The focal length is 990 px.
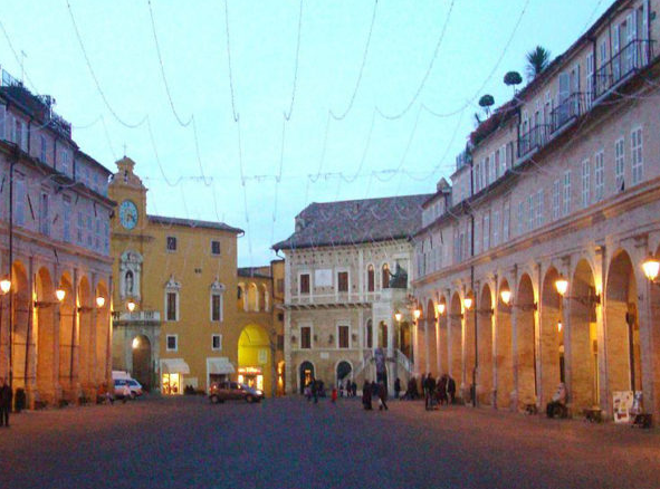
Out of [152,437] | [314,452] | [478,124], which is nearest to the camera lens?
[314,452]

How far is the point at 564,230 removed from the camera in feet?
121

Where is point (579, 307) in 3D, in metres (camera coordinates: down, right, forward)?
(2.28, 8.95, 35.98)

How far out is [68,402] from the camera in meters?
50.5

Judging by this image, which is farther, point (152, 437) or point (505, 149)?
point (505, 149)

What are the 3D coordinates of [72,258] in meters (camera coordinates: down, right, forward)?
(0.75, -13.91, 52.68)

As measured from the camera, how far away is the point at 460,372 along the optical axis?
56809 millimetres

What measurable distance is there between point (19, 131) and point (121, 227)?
32.4m

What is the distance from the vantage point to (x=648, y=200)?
29144mm

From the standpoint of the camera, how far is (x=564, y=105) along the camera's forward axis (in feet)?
121

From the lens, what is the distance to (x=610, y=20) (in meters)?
32.4

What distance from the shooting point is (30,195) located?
4641cm

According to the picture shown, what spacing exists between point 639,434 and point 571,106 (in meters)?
13.9

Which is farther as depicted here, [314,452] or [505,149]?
[505,149]

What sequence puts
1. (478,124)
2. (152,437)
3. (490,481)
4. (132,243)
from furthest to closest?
(132,243), (478,124), (152,437), (490,481)

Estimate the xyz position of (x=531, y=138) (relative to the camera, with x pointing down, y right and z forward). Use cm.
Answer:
(-436, 832, 4162)

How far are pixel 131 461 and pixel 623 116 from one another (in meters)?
19.3

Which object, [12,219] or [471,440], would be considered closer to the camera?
[471,440]

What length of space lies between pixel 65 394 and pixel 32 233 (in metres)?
9.55

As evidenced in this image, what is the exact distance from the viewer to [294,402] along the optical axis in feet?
211

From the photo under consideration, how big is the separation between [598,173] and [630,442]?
40.6ft

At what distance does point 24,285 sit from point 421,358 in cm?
3149

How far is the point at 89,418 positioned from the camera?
37737 millimetres
